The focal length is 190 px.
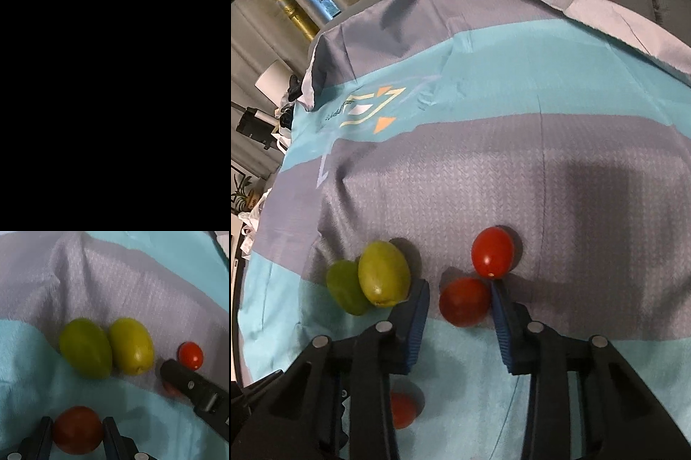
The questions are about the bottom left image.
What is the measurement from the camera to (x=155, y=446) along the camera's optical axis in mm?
141

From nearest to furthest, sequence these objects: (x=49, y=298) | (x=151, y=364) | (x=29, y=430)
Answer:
(x=29, y=430)
(x=49, y=298)
(x=151, y=364)

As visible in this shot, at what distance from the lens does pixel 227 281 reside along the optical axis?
34.4 cm

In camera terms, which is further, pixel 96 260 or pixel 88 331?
pixel 96 260

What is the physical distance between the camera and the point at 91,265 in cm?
15.3

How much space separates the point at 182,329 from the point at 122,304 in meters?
0.067

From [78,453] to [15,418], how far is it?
0.143 feet

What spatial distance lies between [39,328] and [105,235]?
0.578 ft

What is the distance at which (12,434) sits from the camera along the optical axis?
8.2 centimetres

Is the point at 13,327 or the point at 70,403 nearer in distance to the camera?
the point at 13,327

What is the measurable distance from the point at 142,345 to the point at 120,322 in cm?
2.3

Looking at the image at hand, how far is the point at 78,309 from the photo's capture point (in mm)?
145

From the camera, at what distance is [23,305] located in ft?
0.362

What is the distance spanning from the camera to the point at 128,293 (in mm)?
165

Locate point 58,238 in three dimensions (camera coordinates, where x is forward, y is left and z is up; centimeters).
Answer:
(14.0, 4.3, 9.5)

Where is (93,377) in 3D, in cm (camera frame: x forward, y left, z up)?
(12.5, 1.4, -2.2)

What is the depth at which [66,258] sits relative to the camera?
0.451ft

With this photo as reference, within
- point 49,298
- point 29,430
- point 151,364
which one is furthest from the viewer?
point 151,364

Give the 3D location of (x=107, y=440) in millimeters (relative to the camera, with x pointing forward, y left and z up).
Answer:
(96, 3, -53)

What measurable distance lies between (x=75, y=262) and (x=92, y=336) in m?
0.068

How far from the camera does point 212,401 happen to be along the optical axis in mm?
102

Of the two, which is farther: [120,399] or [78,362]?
[120,399]

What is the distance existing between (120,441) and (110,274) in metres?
0.133
